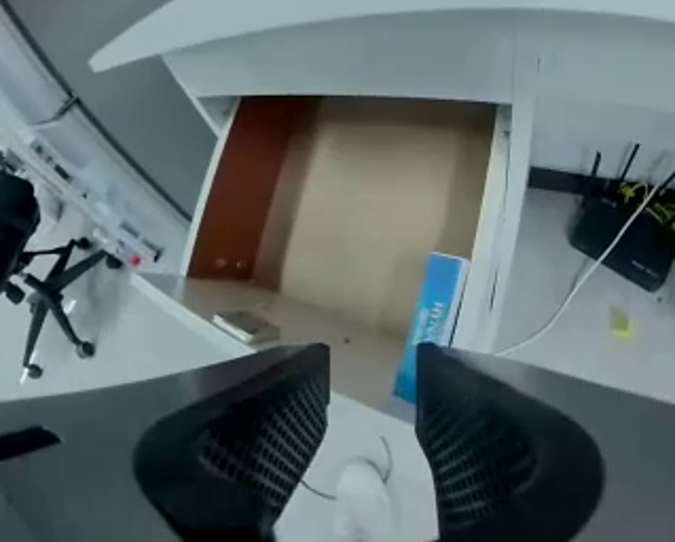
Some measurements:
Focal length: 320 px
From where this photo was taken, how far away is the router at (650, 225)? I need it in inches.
Somewhere near 24.7 inches.
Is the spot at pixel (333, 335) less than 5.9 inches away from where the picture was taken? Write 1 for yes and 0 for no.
0
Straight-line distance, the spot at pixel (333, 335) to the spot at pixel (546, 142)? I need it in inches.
Close to 29.0 inches.
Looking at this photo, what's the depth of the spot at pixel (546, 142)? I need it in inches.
The depth is 26.2 inches.
